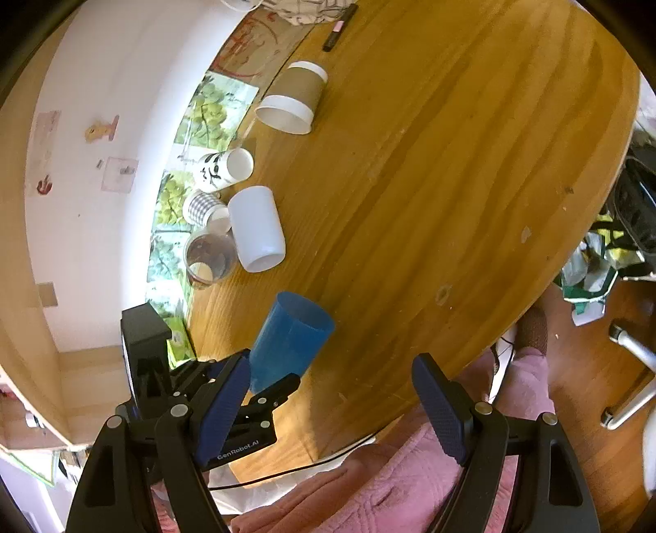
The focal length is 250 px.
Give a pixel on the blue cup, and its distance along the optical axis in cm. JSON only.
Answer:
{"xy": [289, 335], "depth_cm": 20.4}

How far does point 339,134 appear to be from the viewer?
0.791ft

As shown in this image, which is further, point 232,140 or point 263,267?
point 232,140

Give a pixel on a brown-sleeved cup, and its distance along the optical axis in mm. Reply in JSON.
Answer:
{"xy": [293, 98], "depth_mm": 224}

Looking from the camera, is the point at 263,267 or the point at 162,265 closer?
the point at 263,267

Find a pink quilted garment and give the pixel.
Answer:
(390, 492)

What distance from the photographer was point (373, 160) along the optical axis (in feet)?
0.717

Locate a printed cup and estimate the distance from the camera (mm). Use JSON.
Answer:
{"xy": [223, 168], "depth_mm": 309}

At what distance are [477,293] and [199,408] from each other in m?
0.188

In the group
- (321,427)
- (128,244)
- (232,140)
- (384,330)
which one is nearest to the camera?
(384,330)

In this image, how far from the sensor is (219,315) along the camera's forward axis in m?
0.437

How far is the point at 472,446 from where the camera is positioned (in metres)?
0.058

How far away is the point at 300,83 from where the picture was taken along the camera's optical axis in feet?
0.730

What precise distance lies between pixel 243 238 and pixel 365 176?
150 mm

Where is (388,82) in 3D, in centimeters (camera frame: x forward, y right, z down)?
(19.4, 6.0, -21.7)

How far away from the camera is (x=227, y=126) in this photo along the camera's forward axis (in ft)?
1.302

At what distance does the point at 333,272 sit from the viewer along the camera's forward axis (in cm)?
25.9

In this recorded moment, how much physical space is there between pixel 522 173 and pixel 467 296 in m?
0.108

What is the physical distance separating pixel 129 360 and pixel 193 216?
326 mm

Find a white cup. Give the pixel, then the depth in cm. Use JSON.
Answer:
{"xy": [258, 229], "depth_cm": 26.8}

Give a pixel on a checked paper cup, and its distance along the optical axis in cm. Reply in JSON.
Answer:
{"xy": [204, 209], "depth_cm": 35.0}

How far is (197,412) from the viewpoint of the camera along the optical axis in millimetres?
71

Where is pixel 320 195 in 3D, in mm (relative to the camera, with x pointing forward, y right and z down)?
(264, -13, -103)
